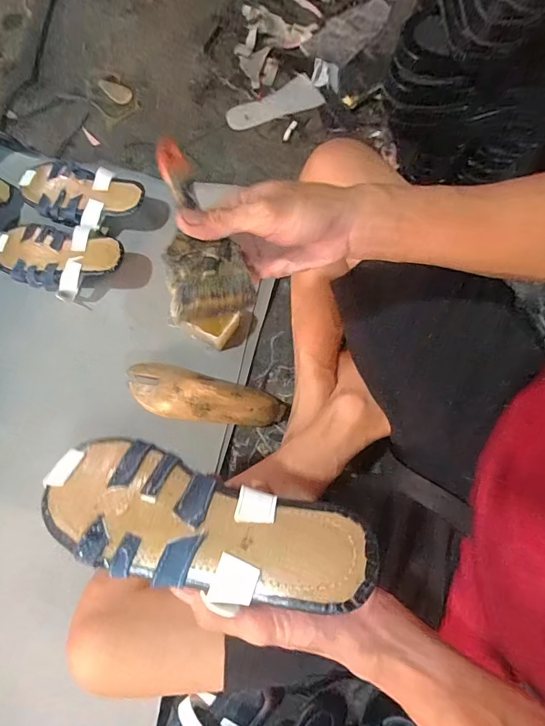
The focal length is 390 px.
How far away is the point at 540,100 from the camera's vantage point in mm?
600

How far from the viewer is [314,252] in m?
0.347

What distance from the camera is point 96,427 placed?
0.579 m

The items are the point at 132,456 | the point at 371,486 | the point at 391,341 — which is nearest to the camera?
the point at 132,456

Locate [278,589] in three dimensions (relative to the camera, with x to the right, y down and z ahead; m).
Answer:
(0.003, 0.131, 0.216)

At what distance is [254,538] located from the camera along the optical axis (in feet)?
0.774

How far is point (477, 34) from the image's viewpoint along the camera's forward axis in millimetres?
495

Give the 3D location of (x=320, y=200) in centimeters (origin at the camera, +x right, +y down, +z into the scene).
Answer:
(3.2, -11.7, 31.3)

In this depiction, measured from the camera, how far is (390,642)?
27.2 centimetres

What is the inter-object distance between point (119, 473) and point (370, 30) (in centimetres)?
97.9

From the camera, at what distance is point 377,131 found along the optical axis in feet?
2.608

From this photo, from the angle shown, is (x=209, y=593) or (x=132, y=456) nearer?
(x=209, y=593)

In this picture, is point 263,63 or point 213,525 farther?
point 263,63

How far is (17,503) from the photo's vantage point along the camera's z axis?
51.1 centimetres

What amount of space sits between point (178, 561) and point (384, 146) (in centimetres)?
79.8

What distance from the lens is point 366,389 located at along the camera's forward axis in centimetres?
49.5

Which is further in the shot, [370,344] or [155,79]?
[155,79]

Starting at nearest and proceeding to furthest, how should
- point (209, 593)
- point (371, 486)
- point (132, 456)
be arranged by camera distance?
point (209, 593)
point (132, 456)
point (371, 486)

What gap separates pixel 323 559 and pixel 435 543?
0.715ft

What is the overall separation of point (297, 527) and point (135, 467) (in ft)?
0.417

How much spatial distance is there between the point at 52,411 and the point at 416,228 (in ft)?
1.810

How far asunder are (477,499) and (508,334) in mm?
196

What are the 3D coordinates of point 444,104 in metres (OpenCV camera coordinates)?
(0.217, -0.331, 0.588)
